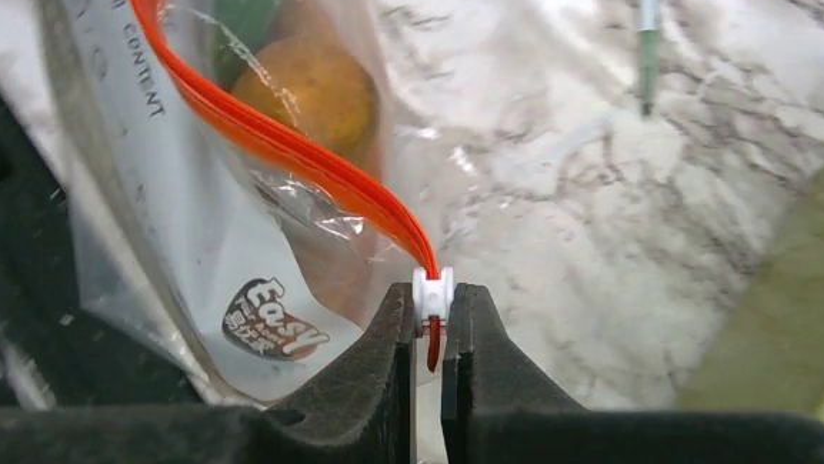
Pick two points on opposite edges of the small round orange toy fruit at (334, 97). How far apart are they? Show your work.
True span ≈ 3.8 cm
Endpoints: (257, 54), (377, 121)
Apparent span = √((377 − 257)² + (121 − 54)²) = 137 px
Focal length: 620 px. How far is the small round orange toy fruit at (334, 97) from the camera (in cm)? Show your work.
Distance from the camera = focal length × true span / apparent span = 620 × 3.8 / 137 = 17.2 cm
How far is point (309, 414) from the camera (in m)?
0.07
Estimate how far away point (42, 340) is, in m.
0.31
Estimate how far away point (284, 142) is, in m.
0.14
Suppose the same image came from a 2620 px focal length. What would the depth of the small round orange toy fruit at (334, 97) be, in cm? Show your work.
Distance from the camera = focal length × true span / apparent span = 2620 × 3.8 / 137 = 72.7 cm
